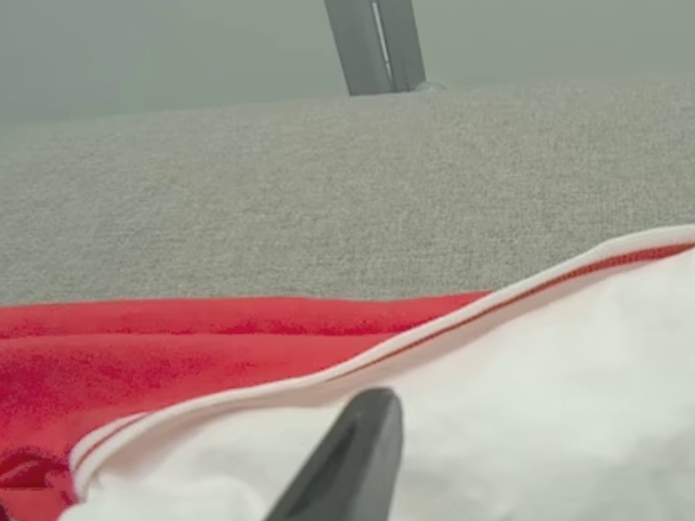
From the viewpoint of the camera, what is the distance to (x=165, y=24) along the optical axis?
0.705 m

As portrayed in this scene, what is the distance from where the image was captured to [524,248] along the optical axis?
0.255m

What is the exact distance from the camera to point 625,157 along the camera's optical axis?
293 mm

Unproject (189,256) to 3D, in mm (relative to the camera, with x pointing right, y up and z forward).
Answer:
(-53, 1, 292)

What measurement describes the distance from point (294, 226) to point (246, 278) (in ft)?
0.106

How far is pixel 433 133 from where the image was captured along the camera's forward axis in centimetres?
34.1

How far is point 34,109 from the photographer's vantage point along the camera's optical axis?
77.4cm

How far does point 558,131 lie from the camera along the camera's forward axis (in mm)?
319

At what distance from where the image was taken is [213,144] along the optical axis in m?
0.373

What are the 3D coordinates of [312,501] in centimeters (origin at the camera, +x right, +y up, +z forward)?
(-0.4, -2.7, 9.0)

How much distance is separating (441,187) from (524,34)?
0.404 metres

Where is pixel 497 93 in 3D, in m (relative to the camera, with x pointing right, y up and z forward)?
(0.069, 0.077, 0.367)

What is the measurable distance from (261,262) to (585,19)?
1.512 ft

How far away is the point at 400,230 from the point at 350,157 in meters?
0.067

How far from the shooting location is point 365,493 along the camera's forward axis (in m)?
0.092

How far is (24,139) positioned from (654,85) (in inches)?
11.76

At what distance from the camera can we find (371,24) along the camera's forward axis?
26.41 inches
